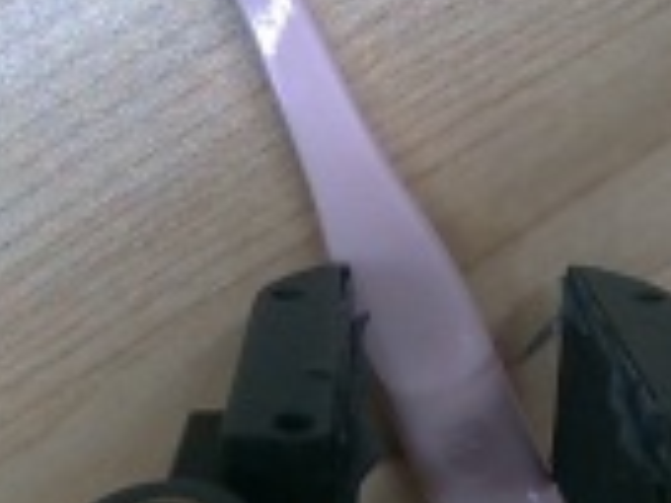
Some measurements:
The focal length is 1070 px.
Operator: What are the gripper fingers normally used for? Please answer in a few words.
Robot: Grasping and holding objects.
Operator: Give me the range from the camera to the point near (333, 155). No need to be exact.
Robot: 11 centimeters
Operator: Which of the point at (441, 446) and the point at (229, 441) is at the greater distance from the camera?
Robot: the point at (441, 446)
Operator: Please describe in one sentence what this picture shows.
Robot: A long, smooth, pale pinkish-purple object that widens towards the bottom of the view lies on a light wood-grain surface, between two dark gripper fingers.
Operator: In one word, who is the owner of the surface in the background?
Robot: Unknown.
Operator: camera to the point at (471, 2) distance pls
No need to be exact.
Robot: 11 centimeters
